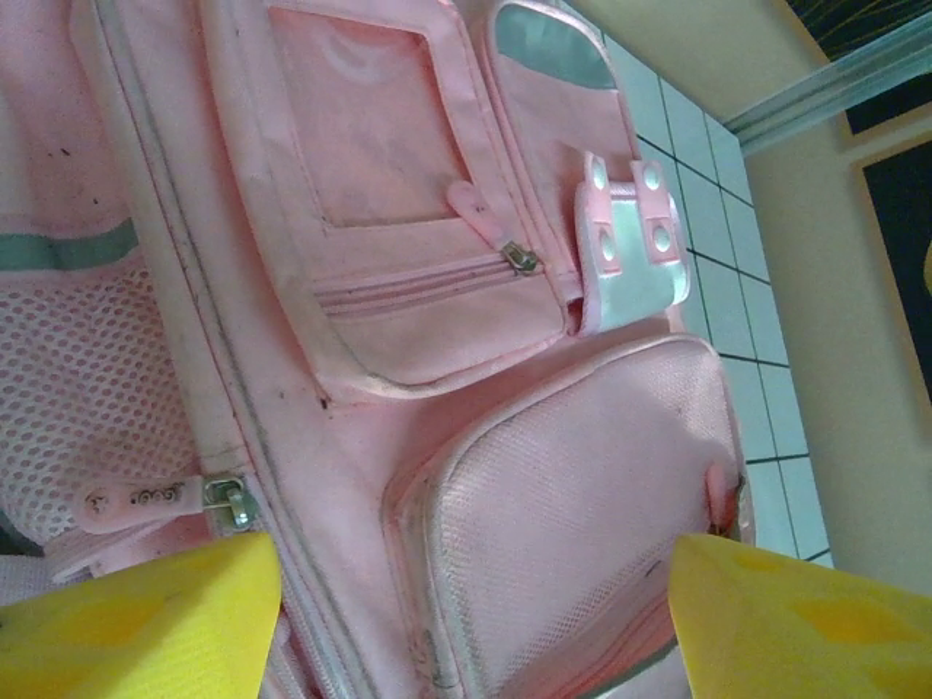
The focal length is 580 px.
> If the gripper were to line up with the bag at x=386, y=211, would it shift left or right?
Left
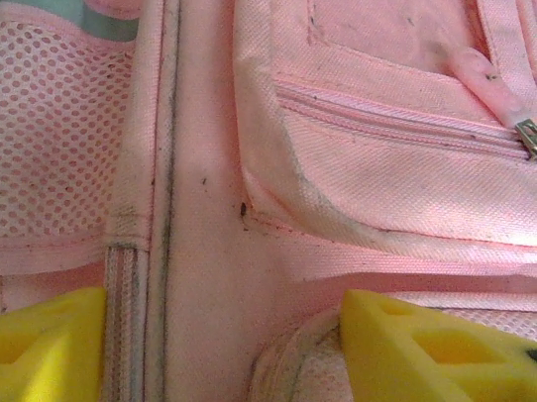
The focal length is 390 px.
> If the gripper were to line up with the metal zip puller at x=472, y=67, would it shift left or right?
Right
